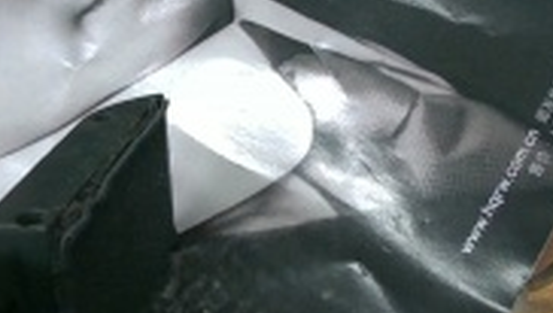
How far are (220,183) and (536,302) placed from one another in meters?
0.050

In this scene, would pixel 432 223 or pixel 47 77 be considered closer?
pixel 432 223

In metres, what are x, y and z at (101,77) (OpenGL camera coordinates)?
(-0.032, 0.015, -0.124)

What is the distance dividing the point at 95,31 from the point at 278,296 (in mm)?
65

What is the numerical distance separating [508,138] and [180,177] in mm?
51

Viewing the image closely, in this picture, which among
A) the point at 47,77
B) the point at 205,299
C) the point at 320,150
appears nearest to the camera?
the point at 205,299

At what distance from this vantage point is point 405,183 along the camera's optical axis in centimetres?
10.1

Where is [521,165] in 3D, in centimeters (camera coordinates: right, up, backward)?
(3.8, -0.1, -9.9)

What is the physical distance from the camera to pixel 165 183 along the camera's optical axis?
0.293ft

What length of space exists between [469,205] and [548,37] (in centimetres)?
3.4

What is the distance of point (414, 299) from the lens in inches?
3.71

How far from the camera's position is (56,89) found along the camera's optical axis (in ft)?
0.412

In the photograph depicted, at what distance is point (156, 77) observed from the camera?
123 mm

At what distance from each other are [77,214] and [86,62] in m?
0.066

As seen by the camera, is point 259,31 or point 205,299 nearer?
point 205,299

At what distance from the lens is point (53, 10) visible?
133 millimetres

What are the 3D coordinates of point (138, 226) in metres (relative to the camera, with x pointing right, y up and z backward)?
(-0.016, -0.008, -0.082)

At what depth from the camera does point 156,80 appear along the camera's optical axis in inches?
4.84

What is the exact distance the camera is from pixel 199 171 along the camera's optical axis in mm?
103

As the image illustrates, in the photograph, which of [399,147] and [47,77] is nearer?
[399,147]

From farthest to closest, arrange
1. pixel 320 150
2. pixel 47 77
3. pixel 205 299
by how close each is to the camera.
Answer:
pixel 47 77
pixel 320 150
pixel 205 299

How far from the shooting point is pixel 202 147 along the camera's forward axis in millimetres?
110

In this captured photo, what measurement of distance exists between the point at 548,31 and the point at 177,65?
6.6cm
